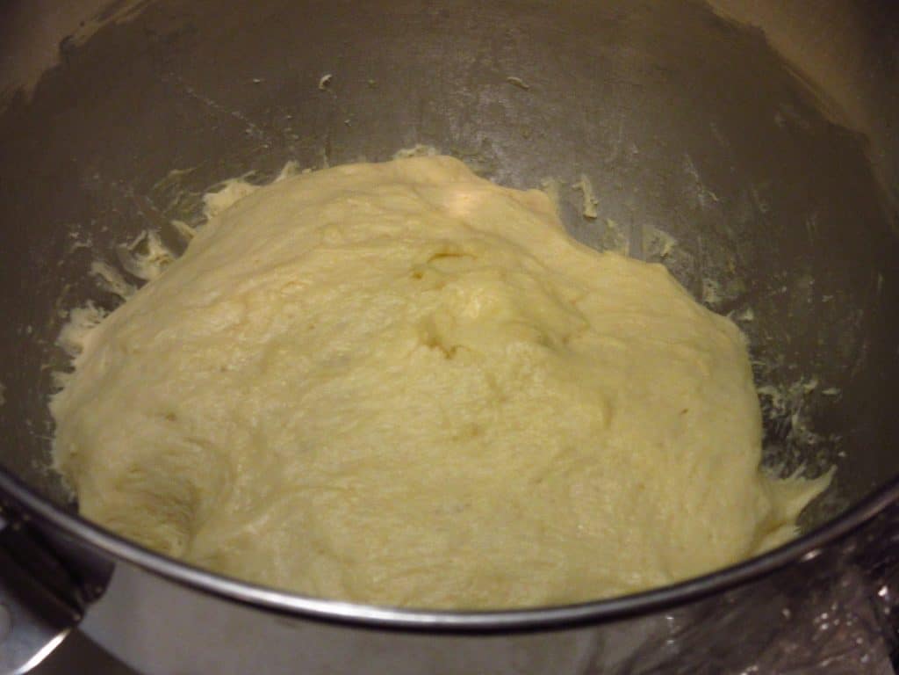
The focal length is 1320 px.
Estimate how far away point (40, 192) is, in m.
0.34
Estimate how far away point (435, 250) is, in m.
0.34
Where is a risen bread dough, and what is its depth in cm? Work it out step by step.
Pixel: (418, 405)
Opposite edges: (78, 367), (817, 486)
Apparent span = √((817 - 78)² + (486 - 367)²) = 749 px
Actual span ≈ 18.0 cm
Distance from the camera = focal length · actual span / apparent span = 1320 · 18.0 / 749 = 31.7 cm
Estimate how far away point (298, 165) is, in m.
0.39
